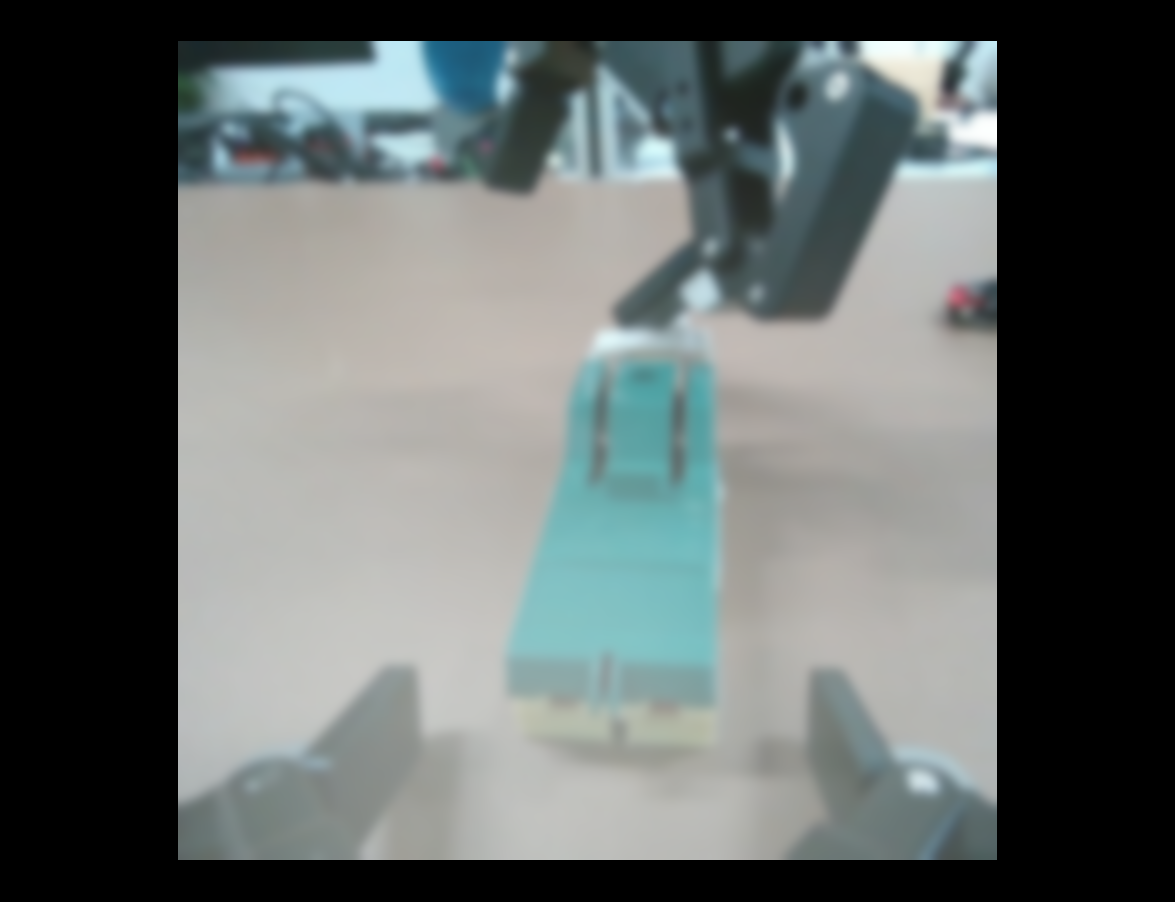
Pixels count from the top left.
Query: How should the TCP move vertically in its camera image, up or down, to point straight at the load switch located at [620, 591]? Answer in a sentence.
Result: Judging by the wrist camera, the tool tip reaches alignment with the load switch located at [620, 591] by moving up.
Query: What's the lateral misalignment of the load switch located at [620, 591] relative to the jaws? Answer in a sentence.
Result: Taken left-right from the claw, the load switch located at [620, 591] is located 0.3 centimetres to the right.
